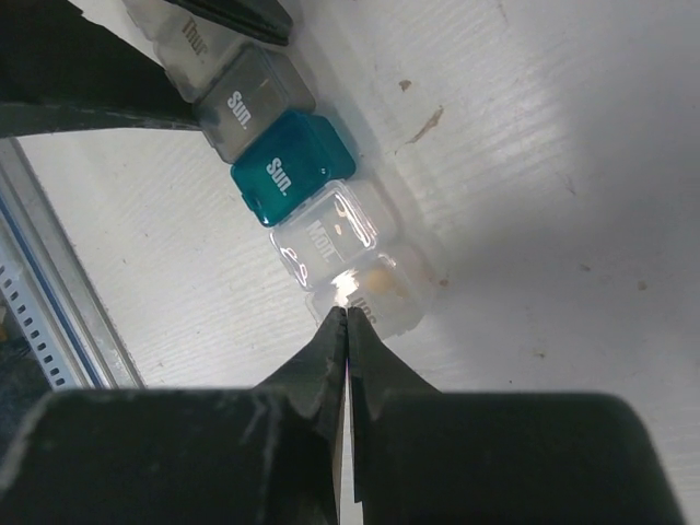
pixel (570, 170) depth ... 13.1 cm
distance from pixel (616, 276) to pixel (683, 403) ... 4.6 cm
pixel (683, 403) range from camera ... 13.4 cm
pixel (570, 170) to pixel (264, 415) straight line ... 12.7 cm
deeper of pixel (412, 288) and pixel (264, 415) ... pixel (412, 288)
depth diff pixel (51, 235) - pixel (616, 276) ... 15.1 cm
